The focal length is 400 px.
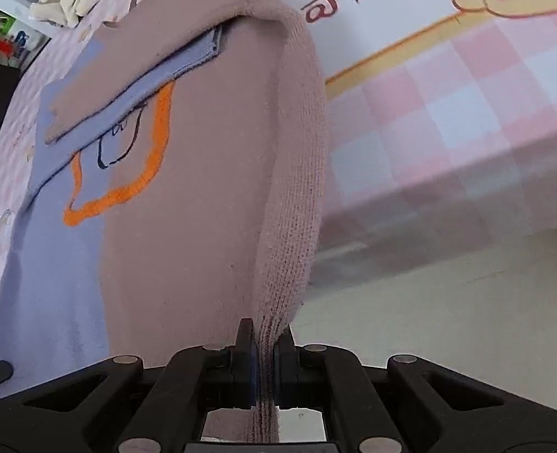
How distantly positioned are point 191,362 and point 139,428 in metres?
0.029

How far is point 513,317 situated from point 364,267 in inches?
28.33

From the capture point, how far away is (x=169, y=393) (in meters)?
0.072

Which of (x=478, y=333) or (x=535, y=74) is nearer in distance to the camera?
(x=535, y=74)

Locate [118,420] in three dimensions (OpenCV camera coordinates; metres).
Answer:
(-0.031, 0.039, 0.070)

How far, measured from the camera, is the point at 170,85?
260 mm

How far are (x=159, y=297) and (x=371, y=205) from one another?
0.113 meters

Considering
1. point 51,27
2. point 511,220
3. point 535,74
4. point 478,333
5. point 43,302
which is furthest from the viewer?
point 478,333

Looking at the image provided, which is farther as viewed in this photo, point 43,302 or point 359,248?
point 43,302

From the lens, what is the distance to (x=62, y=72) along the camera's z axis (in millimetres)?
524

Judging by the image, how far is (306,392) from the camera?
91 millimetres

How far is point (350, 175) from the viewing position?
0.183 meters

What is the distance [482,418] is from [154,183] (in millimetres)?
211

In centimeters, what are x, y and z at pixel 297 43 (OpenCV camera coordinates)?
(1.1, -9.4, 19.7)

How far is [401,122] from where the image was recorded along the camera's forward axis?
17.5cm

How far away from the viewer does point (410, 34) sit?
186 millimetres

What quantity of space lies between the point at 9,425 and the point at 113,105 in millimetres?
317

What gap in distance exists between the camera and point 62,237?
0.306 metres

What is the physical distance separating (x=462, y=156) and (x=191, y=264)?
0.132 metres

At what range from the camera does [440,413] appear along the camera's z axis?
0.063 meters

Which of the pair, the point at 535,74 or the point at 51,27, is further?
the point at 51,27

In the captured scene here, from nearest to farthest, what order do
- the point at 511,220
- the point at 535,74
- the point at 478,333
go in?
the point at 535,74, the point at 511,220, the point at 478,333

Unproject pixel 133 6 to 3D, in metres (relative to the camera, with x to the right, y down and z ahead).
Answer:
(-0.176, -0.273, 0.431)
